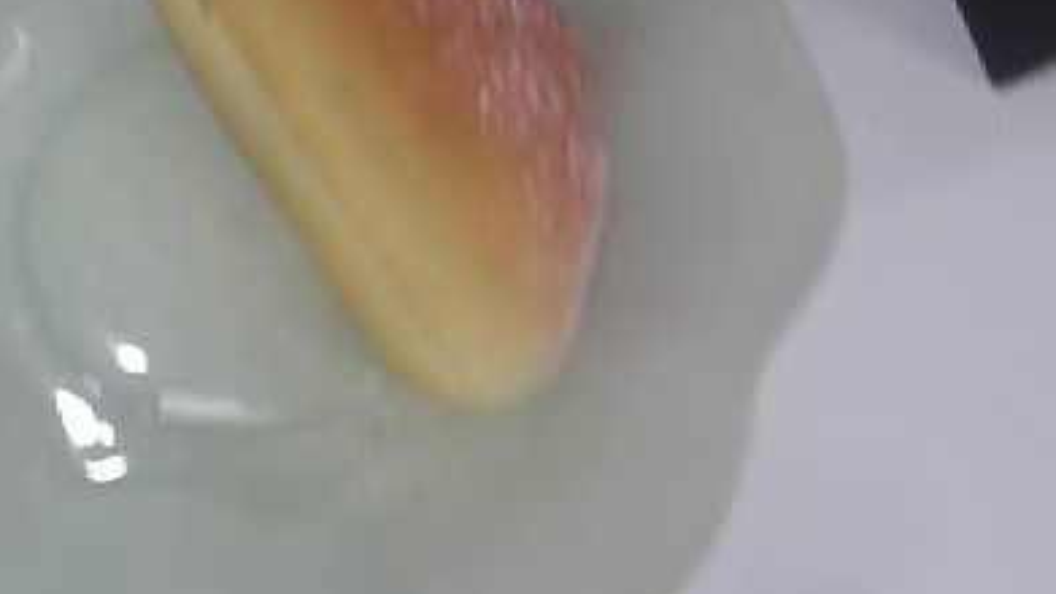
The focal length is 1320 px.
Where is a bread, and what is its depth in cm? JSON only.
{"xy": [387, 120], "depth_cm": 22.7}
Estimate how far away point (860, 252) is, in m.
0.287
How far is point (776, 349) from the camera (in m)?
0.286
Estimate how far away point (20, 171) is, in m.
0.280
